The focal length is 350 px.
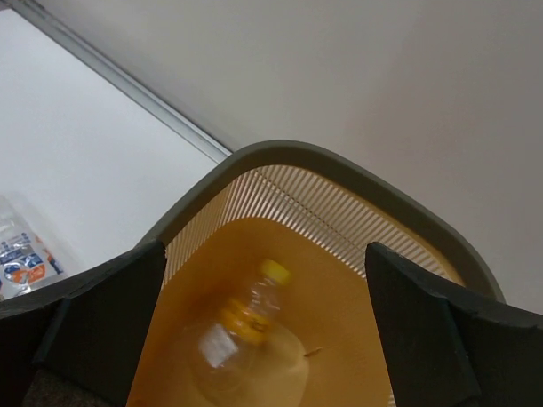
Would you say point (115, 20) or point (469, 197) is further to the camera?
point (115, 20)

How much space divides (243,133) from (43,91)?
35.2 cm

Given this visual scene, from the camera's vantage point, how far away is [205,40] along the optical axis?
1.820ft

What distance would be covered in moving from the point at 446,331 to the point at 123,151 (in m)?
0.603

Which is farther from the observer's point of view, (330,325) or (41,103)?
(41,103)

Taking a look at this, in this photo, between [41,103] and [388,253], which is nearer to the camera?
[388,253]

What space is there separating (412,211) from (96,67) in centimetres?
65.4

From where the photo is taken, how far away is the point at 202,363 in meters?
0.406

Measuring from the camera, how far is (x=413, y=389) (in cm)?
9.6

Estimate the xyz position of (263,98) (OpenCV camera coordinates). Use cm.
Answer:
(-1.3, -16.9, 56.2)

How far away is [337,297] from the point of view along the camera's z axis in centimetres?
39.6

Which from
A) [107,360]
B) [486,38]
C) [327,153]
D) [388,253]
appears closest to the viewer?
[107,360]

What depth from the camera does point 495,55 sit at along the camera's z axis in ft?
1.165

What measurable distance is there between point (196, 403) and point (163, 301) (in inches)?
6.41

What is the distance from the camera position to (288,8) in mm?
448

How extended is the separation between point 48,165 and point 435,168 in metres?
0.568

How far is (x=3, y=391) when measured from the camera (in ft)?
0.215

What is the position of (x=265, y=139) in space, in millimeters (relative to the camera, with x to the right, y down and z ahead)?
(-11, -113, 616)

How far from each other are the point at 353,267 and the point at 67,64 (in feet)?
2.108

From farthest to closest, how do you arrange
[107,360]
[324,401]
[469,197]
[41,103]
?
1. [41,103]
2. [469,197]
3. [324,401]
4. [107,360]

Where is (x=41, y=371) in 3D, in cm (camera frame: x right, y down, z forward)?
(-4.8, 3.5, 7.3)

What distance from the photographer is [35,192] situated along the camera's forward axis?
0.507 m

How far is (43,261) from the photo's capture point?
0.406 meters
